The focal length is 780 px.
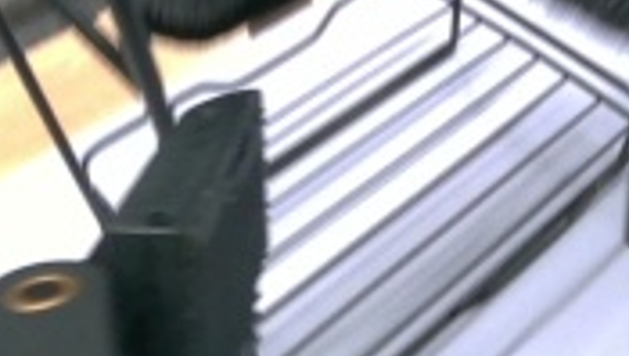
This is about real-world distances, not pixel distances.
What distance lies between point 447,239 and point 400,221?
22mm

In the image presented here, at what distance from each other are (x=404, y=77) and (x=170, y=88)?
12.1 centimetres

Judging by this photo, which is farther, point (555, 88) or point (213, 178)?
point (555, 88)

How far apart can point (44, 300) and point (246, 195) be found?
0.025m

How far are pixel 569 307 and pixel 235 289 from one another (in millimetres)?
255

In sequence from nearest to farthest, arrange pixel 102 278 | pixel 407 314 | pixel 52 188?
pixel 102 278, pixel 407 314, pixel 52 188

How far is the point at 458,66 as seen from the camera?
401 mm

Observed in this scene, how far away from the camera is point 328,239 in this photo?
1.123 ft

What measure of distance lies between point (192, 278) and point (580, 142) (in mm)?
322

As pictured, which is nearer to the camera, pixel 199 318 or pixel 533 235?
pixel 199 318

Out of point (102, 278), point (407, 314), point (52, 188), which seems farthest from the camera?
point (52, 188)

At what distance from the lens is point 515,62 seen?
40.0 centimetres

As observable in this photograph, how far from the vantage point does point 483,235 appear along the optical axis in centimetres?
33.7

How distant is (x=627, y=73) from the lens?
0.391 metres

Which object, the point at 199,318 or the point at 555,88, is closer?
the point at 199,318

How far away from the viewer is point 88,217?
0.358 m

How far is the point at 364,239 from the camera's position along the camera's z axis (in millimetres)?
341

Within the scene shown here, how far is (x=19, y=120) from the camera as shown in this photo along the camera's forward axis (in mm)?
423

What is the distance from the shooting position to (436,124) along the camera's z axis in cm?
37.8

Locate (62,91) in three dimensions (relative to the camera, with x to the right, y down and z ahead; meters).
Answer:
(-0.136, -0.048, 0.433)

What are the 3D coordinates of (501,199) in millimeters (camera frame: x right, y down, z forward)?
(84, 9, 348)

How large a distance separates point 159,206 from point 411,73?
33.1cm

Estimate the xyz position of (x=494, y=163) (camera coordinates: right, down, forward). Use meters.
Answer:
(0.084, -0.007, 0.360)
